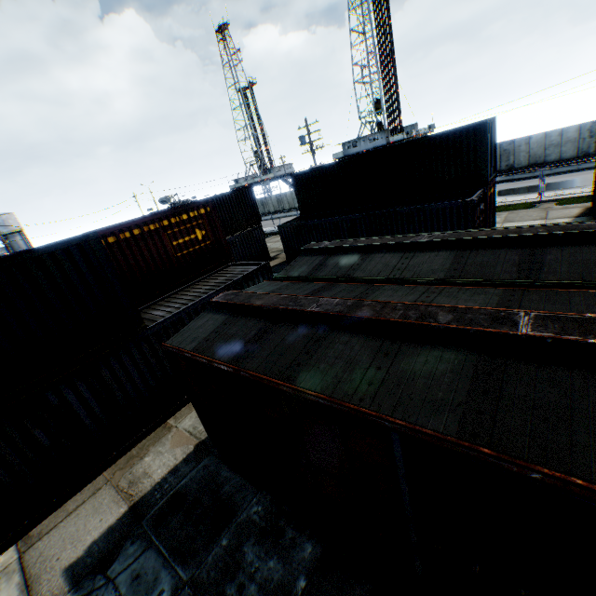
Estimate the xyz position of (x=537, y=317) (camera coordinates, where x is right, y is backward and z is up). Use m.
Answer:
(2.75, -3.42, -0.22)

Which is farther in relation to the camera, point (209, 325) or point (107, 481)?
point (107, 481)

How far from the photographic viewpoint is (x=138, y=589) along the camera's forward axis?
5.46 m

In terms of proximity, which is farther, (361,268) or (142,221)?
(142,221)

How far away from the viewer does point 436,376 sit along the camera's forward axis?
3340mm

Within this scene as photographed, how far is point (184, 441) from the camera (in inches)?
335

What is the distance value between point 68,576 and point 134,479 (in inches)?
79.8

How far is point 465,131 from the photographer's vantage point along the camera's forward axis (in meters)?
14.4

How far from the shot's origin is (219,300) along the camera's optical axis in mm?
6863

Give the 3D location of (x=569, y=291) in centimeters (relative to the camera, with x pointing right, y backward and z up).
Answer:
(390, -428, 9)

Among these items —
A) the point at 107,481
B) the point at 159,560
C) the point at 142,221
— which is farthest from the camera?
the point at 142,221

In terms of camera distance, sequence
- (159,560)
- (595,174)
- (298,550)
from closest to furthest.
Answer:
(298,550), (159,560), (595,174)

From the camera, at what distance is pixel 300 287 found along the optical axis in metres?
7.11

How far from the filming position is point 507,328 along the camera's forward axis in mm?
3385

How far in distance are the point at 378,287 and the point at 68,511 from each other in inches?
365

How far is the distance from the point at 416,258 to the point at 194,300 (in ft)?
24.9

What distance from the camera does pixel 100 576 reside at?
19.1 feet

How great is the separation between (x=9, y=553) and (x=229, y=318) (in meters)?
7.43

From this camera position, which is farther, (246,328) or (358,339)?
(246,328)

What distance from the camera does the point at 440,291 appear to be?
523 cm

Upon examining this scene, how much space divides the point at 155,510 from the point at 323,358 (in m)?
5.97

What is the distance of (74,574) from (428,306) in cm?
855

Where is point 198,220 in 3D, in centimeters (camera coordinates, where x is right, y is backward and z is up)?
(-426, -1279, 334)
